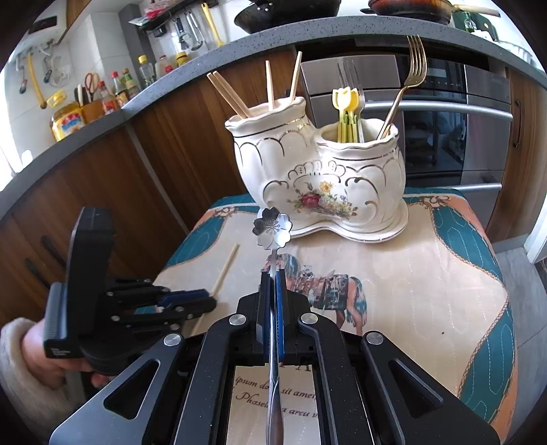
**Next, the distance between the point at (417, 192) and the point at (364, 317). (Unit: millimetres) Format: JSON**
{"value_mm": 200}

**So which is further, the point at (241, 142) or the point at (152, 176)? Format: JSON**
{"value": "point at (152, 176)"}

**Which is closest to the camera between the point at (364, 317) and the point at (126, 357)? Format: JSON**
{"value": "point at (126, 357)"}

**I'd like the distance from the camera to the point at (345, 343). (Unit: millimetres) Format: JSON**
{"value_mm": 64}

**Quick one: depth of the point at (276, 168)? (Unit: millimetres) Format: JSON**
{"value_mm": 183}

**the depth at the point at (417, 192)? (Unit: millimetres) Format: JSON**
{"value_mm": 246}

